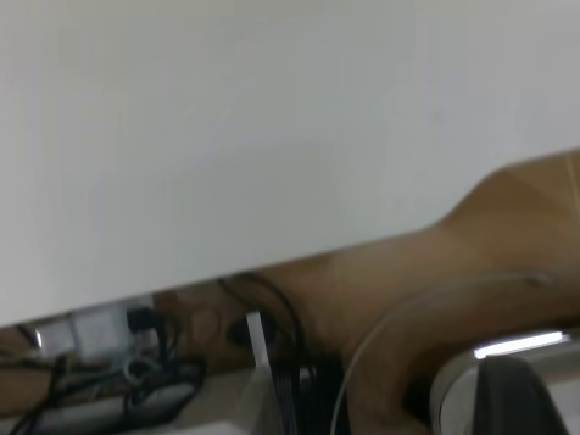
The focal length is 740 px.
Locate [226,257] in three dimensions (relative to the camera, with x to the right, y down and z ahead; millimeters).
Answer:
(-36, 23, 424)

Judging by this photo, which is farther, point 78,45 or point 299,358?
point 299,358

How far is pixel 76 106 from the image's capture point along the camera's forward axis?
43.1 cm

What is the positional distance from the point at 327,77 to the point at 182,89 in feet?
0.269

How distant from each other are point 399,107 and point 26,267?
229mm

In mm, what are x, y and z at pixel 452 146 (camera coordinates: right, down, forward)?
(92, -40, 419)

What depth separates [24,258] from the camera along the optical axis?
16.95 inches

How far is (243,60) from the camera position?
426mm

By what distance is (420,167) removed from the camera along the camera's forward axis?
1.375 ft

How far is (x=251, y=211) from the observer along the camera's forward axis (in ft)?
1.390

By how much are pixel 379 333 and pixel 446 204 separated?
0.359 metres

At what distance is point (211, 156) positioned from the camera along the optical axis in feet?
1.396

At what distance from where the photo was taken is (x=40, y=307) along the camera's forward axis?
0.429 metres

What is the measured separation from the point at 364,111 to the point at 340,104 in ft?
0.047

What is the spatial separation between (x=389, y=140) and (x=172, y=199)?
127 mm

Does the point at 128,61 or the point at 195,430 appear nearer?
the point at 128,61

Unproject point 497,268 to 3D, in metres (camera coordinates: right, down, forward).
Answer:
(0.211, 0.052, 0.749)

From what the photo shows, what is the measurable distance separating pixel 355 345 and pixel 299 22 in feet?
1.357

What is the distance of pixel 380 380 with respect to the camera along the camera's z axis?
0.753 m

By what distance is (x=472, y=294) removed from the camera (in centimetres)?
75.0

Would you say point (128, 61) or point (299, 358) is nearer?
point (128, 61)
